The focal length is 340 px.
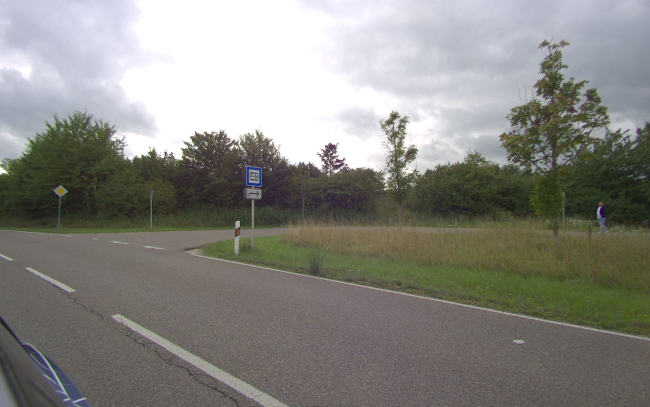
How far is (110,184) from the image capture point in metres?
27.9

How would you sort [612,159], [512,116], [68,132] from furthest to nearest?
1. [68,132]
2. [612,159]
3. [512,116]

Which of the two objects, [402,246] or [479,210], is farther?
[479,210]

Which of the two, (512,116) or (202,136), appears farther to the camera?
(202,136)

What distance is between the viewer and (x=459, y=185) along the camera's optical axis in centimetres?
2774

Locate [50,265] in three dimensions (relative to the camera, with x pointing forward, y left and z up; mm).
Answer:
(8913, 7103, -1602)

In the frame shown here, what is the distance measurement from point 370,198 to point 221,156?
45.6 ft

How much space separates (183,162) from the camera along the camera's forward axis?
2895 cm

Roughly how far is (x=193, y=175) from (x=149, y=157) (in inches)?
190

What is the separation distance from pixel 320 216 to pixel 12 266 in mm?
20992

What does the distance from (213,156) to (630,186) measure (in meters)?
34.8

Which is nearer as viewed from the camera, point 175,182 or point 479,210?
point 479,210

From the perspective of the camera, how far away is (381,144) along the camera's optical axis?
50.4ft

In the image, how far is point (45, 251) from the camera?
39.0 ft

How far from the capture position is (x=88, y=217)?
94.9 ft

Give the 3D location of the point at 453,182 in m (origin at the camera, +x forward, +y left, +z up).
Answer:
(26.88, -10.66, 1.49)

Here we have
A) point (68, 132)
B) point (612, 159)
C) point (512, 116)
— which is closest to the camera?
point (512, 116)

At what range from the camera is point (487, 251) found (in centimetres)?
845

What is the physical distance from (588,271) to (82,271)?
36.4ft

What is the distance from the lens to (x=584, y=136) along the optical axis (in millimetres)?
10130

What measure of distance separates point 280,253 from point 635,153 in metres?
29.7

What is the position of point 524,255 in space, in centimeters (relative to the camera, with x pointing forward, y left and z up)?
(848, -514, -130)

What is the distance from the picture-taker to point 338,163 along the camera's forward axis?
3954 centimetres
